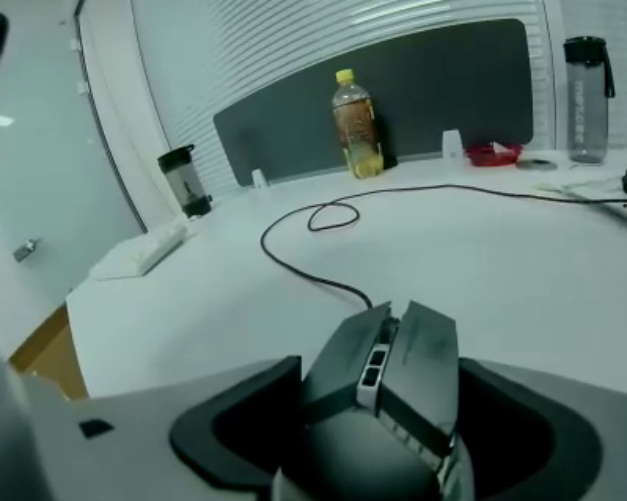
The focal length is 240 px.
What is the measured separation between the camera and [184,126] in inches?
31.98

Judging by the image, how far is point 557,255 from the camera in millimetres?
121

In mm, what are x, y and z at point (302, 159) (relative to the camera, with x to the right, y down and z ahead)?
(-34, -235, 601)

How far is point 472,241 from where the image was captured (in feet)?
0.585

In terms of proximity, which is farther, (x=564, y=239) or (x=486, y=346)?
(x=564, y=239)

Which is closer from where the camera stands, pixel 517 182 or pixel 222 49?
pixel 517 182

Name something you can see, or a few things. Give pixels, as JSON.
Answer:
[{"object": "dark computer mouse", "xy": [377, 456]}]

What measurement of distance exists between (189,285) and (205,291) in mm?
48

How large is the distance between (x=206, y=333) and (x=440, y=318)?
0.196 m

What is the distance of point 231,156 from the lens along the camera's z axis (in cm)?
72.3

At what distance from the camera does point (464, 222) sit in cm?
20.7

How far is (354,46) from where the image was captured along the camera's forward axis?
40.6cm

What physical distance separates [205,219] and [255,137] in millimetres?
259

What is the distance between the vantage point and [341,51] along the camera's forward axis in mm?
425

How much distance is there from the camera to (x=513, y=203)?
20.1 cm

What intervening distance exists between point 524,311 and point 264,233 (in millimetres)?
331

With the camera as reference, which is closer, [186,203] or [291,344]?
[291,344]

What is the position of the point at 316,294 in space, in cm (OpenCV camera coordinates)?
(0.2, 3.7, 20.1)
